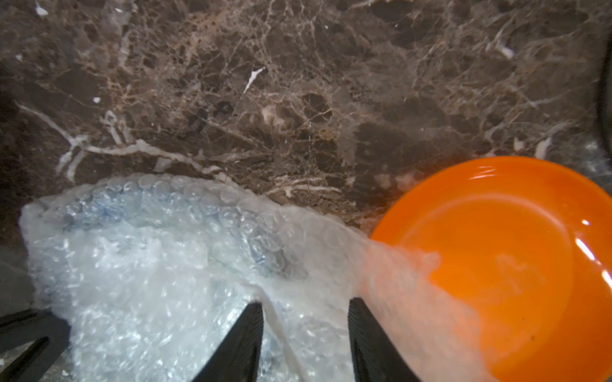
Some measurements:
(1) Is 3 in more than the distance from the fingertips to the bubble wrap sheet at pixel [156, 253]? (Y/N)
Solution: N
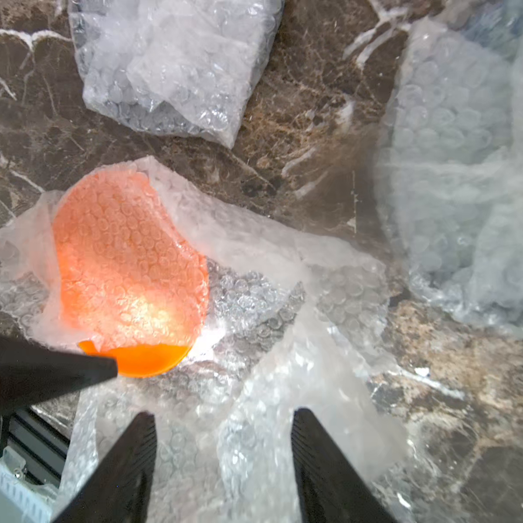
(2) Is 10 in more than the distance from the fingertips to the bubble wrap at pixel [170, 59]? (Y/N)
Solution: Y
